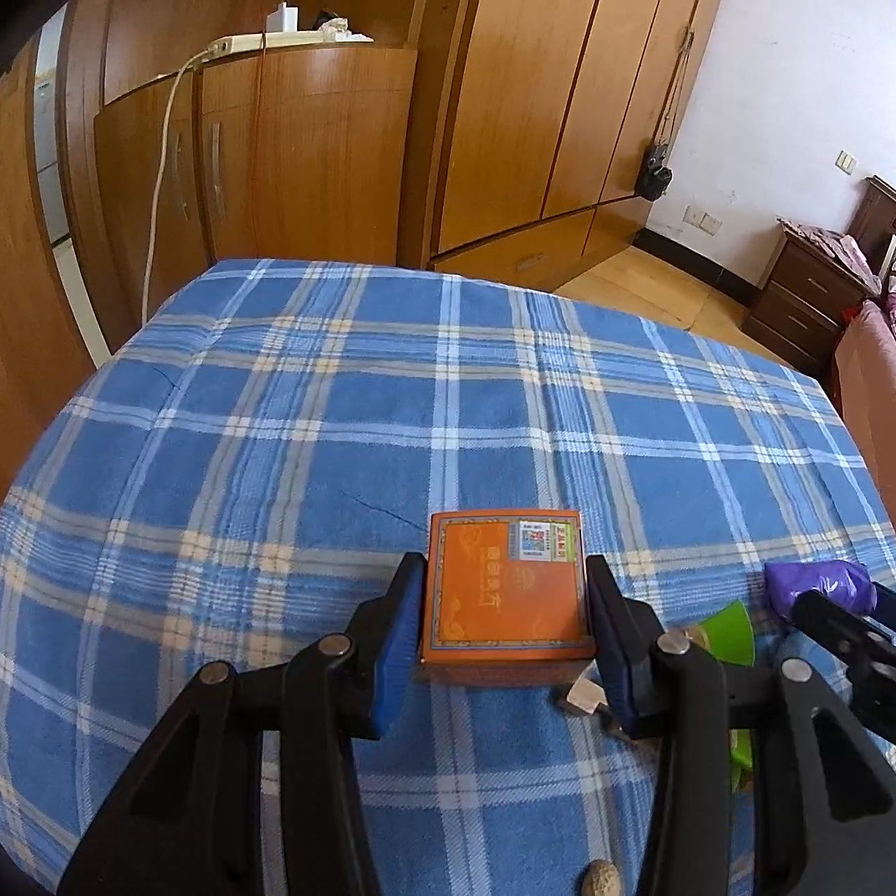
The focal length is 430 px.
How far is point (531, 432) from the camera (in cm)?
20.9
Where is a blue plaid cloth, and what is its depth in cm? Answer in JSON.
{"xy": [376, 413], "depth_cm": 19.8}
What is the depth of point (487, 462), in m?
0.193
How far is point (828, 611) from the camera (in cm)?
13.1
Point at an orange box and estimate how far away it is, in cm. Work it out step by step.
Pixel: (507, 592)
Edges: (425, 589), (585, 583)
Size in the image = sqrt((585 - 425)^2 + (589 - 583)^2) = 160 px
Actual size: about 4.1 cm
Distance from the camera = focal length * actual size / size in the image = 430 * 4.1 / 160 = 11.0 cm
